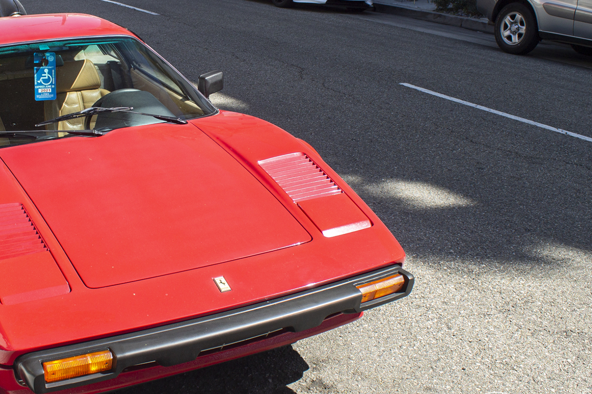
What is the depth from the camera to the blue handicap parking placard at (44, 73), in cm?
439.8
